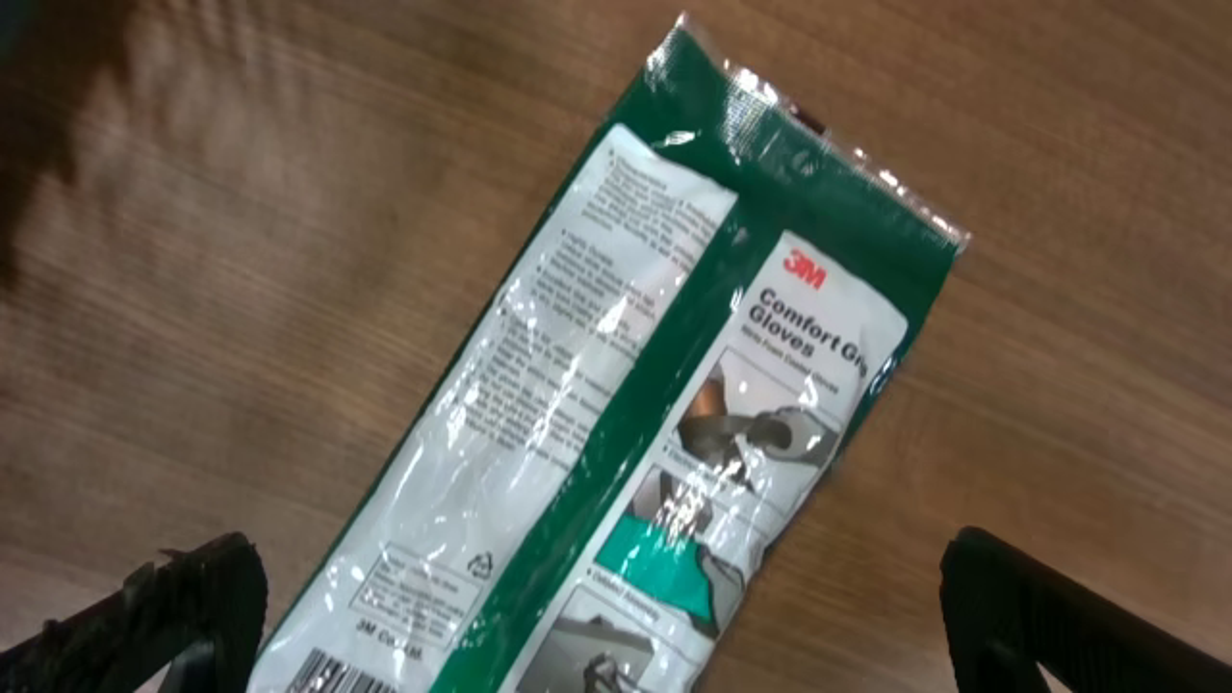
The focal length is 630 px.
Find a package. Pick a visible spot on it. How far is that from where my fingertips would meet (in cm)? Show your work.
Where the fingertips would meet: pixel (612, 568), depth ~ 9.5 cm
Package: pixel (690, 339), depth ~ 22.1 cm
Forward = object depth - fingertip depth = 22.1 - 9.5 = 12.6 cm
Right of the fingertips ~ 2.6 cm
Down from the fingertips ~ -3.7 cm
Total distance = sqrt(forward**2 + right**2 + down**2) = sqrt(12.6**2 + 2.6**2 + (-3.7)**2) = 13.4 cm
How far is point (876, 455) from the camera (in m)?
0.236
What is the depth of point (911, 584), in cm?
23.4
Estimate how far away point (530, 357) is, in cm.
20.8
